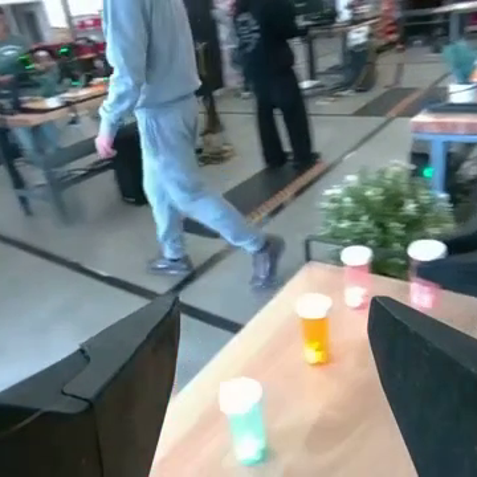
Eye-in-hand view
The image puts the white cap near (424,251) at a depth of 42 cm.
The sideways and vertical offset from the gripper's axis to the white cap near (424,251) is 17 cm right and 10 cm down.
